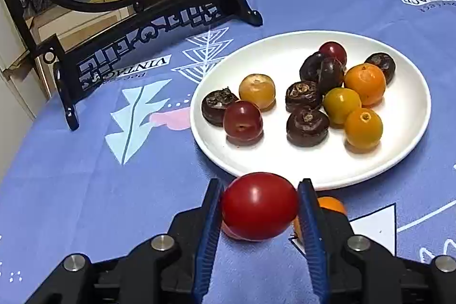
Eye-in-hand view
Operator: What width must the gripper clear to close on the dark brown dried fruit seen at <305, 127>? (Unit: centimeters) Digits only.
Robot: 3.9
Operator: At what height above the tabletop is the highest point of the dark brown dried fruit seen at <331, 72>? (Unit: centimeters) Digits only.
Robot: 5.3
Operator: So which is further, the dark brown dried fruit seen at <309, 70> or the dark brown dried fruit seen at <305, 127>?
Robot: dark brown dried fruit seen at <309, 70>
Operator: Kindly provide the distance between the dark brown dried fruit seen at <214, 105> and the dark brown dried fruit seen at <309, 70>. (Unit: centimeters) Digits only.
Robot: 11.3
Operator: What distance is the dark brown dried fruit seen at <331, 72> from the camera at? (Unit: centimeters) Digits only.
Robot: 29.0
